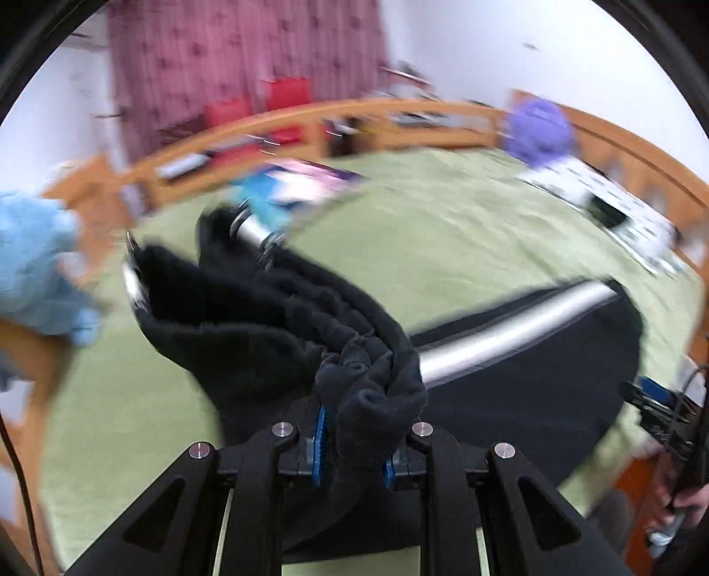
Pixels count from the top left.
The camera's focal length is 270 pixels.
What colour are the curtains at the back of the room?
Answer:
Pinkish purple
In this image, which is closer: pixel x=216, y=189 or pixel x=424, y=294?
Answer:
pixel x=424, y=294
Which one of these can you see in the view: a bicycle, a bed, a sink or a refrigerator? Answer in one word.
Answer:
Bed
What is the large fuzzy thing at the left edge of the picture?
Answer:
It looks like a light blue plush toy.
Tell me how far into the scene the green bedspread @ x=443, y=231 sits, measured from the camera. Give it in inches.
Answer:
22.7 in
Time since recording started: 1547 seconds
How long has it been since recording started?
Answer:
1547 seconds
